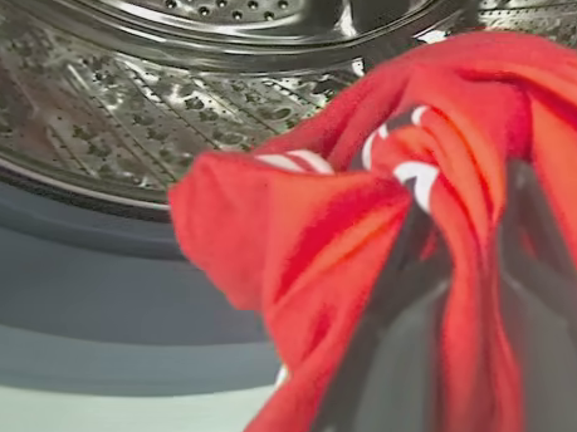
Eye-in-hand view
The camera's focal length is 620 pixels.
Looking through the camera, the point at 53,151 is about 28.9 cm away.
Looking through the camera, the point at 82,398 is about 28.3 cm away.
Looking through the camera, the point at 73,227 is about 27.0 cm away.
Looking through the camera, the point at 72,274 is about 25.1 cm away.
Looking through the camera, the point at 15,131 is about 28.3 cm away.
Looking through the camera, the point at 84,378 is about 27.2 cm away.
